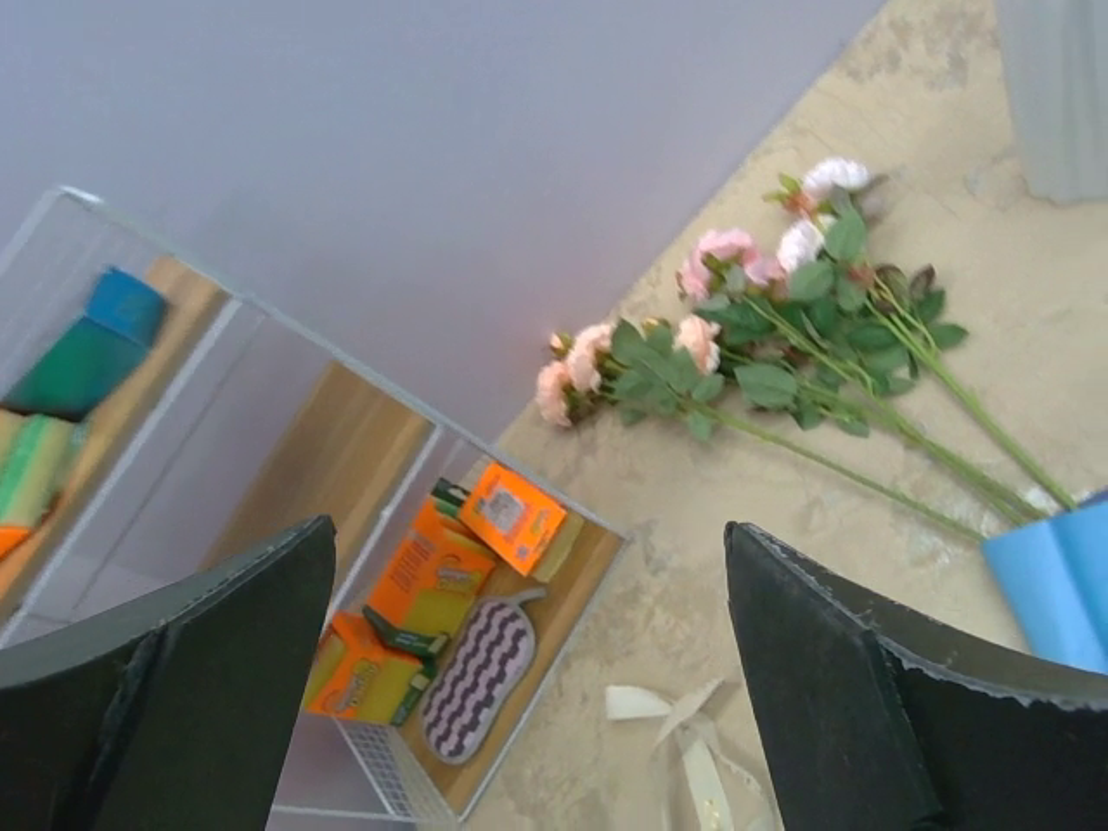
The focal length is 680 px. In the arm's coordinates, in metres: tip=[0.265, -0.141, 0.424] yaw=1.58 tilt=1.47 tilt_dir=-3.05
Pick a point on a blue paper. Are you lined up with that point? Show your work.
Blue paper: at (1048, 563)
Where the gripper would land if it went straight down: (943, 757)
Error right in the picture ≈ 0.094 m
Error up in the picture ≈ 0.086 m
Picture right, in the arm's axes = (cos(yaw), sin(yaw)) = (cos(1.58), sin(1.58)) = (-0.009, 1.000)
Picture up, in the arm's axes = (-sin(yaw), cos(yaw)) = (-1.000, -0.009)
Move = error right × picture right + error up × picture up = 0.094 × (-0.009, 1.000) + 0.086 × (-1.000, -0.009) = (-0.087, 0.093) m
Target = tip + move = (0.265, -0.141) + (-0.087, 0.093) = (0.178, -0.048) m
Length of the move = √((-0.087)² + 0.093²) = 0.127 m
Lined up (within 0.02 m)? 0.127 ≥ 0.02, so no
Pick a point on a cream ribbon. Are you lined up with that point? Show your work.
Cream ribbon: at (689, 727)
Where the gripper would land if it went straight down: (943, 757)
Error right in the picture ≈ -0.173 m
Error up in the picture ≈ 0.037 m
Picture right, in the arm's axes = (cos(yaw), sin(yaw)) = (cos(1.58), sin(1.58)) = (-0.009, 1.000)
Picture up, in the arm's axes = (-sin(yaw), cos(yaw)) = (-1.000, -0.009)
Move = error right × picture right + error up × picture up = -0.173 × (-0.009, 1.000) + 0.037 × (-1.000, -0.009) = (-0.035, -0.173) m
Target = tip + move = (0.265, -0.141) + (-0.035, -0.173) = (0.230, -0.314) m
Length of the move = √((-0.035)² + (-0.173)²) = 0.177 m
Lined up (within 0.02 m)? 0.177 ≥ 0.02, so no
